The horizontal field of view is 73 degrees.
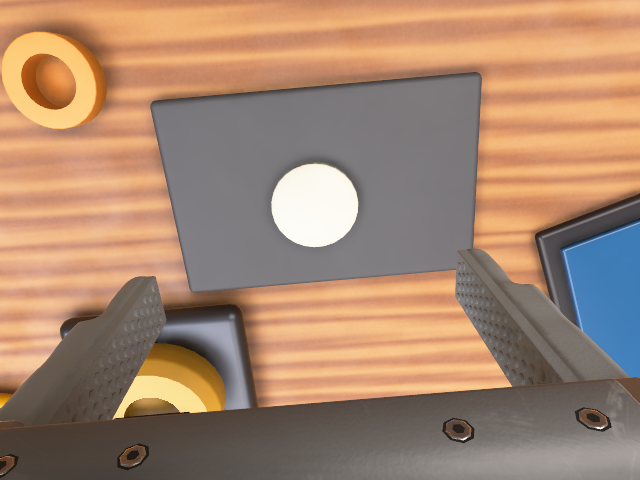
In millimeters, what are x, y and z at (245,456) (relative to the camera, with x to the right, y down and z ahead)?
(-11, 33, 65)

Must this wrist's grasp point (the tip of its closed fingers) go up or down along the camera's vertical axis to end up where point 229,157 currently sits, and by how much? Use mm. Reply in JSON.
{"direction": "up", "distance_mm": 69}

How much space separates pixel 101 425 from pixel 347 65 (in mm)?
236

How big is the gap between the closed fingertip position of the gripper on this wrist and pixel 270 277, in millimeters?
140

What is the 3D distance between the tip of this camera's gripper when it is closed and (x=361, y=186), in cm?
12.9

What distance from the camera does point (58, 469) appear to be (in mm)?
66

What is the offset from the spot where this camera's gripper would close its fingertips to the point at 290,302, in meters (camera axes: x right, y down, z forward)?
(-0.017, 0.028, 0.153)

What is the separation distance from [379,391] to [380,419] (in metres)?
0.296

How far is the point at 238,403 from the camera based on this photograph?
32.5 centimetres

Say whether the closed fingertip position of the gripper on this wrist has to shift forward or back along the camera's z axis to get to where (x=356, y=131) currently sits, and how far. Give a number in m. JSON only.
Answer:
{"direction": "forward", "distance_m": 0.102}

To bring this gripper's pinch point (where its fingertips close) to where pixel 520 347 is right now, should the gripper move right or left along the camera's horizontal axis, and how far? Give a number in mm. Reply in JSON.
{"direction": "right", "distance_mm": 56}

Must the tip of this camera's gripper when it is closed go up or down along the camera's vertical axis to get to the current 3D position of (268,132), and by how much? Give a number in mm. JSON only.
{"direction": "up", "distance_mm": 83}

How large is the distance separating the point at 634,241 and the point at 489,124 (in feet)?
0.427

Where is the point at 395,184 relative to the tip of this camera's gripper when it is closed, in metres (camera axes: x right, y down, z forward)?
(0.053, -0.053, 0.115)

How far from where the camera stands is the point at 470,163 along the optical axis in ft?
0.899

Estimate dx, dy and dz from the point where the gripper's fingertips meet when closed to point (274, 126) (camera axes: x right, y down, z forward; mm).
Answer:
(-23, -86, 99)

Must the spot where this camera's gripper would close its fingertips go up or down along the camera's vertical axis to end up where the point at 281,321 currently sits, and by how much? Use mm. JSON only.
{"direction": "down", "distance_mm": 43}

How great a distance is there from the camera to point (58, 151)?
27.1cm

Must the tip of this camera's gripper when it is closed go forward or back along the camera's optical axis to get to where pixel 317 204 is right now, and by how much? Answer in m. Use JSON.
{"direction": "forward", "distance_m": 0.111}

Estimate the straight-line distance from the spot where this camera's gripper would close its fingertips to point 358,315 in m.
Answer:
0.167
